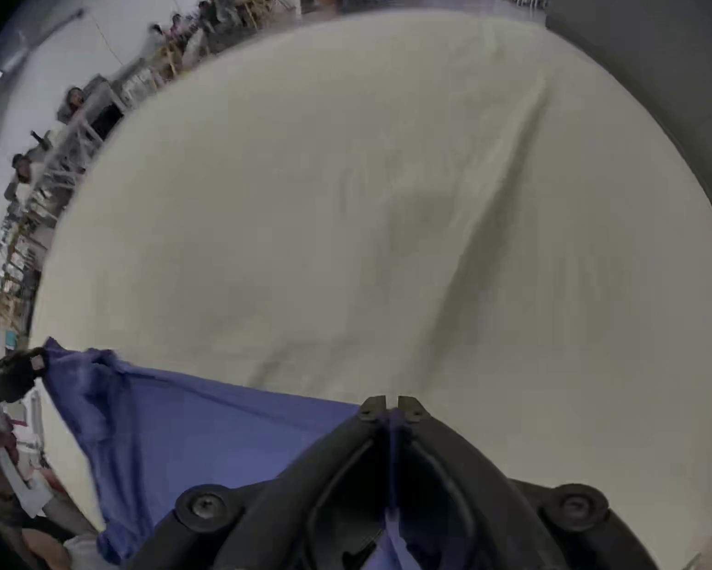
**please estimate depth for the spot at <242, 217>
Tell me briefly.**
27.7cm.

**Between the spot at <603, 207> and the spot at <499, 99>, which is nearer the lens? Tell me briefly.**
Should be the spot at <603, 207>.

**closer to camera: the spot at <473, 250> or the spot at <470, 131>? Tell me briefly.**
The spot at <473, 250>, I think.

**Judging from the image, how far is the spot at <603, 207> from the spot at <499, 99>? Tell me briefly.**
It comes to 21.7cm.

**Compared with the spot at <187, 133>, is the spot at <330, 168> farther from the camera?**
No

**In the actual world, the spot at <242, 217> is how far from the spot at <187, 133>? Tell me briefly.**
My estimate is 36.4cm.

